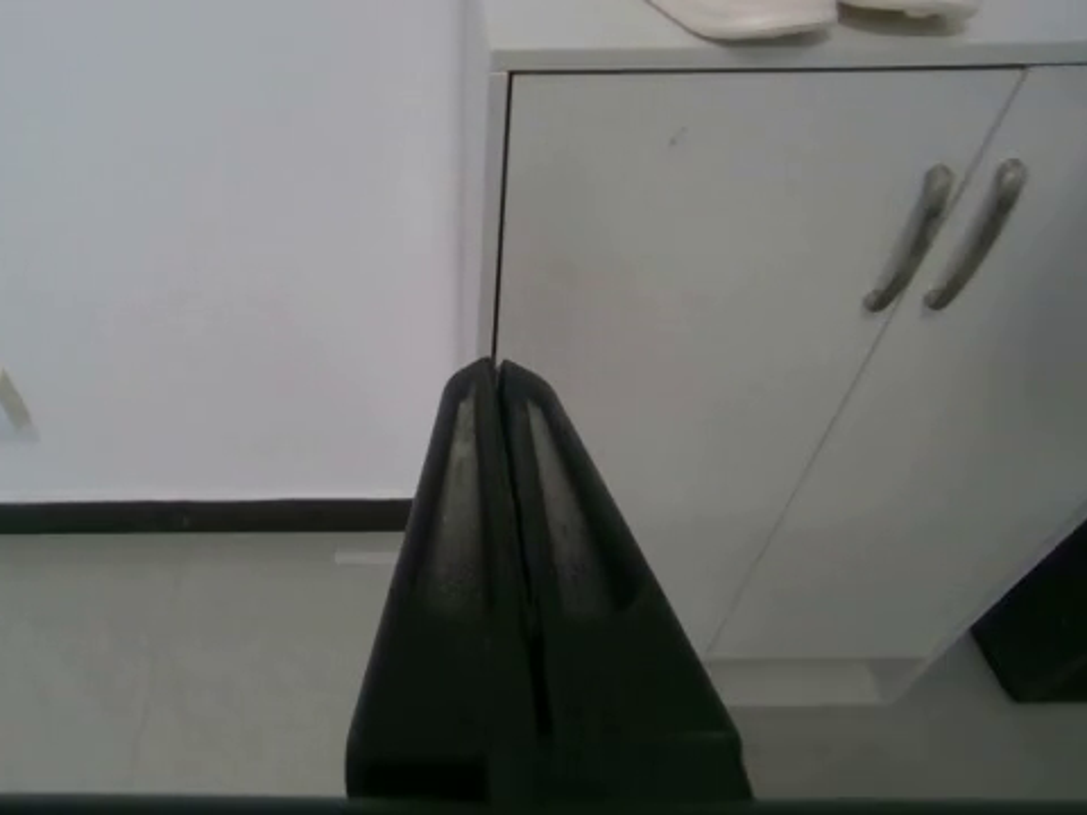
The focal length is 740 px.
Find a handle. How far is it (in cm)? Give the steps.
Location: (1011, 177)
Endpoints: (937, 310), (1021, 162)
Size in pixels = √((1021 - 937)² + (310 - 162)²) = 170 px
Real size ≈ 8.5 cm
Distance = focal length × real size / size in pixels = 740 × 8.5 / 170 = 37.0 cm
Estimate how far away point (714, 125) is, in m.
0.340
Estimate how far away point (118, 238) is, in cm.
65.3
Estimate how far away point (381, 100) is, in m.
0.576
